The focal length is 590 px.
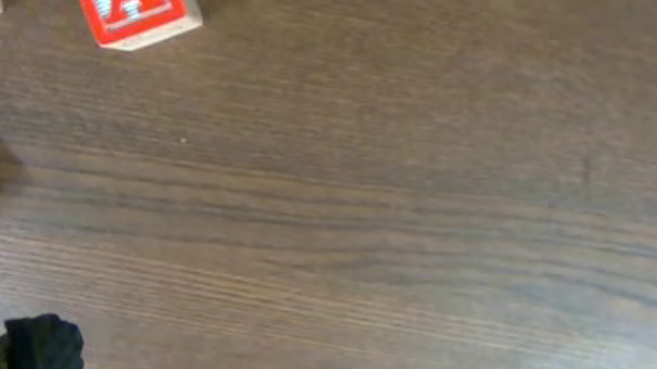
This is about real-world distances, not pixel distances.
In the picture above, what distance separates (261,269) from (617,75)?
6.30 inches

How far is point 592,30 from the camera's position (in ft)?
0.730

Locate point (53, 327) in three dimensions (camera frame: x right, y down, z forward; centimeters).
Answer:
(-4.2, 2.2, 9.5)

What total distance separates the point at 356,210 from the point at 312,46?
0.214ft

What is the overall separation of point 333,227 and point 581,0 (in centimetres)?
13.2

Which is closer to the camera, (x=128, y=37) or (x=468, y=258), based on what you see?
(x=128, y=37)

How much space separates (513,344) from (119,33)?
189 millimetres

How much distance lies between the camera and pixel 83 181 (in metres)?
0.228

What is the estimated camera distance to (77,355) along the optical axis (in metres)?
0.101

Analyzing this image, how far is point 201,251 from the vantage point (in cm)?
23.4

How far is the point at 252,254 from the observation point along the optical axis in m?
0.234

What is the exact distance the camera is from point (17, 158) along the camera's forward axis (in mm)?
226

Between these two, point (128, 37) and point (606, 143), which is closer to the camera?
point (128, 37)

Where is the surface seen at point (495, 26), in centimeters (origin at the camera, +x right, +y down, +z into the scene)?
(6.5, -6.1, 22.1)

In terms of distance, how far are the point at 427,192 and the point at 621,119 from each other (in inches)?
3.30

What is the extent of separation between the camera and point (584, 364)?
24.5 cm

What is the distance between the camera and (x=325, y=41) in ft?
0.725

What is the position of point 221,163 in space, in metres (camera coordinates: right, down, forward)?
(-0.040, -0.008, 0.228)

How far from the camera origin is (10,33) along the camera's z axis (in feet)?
0.717
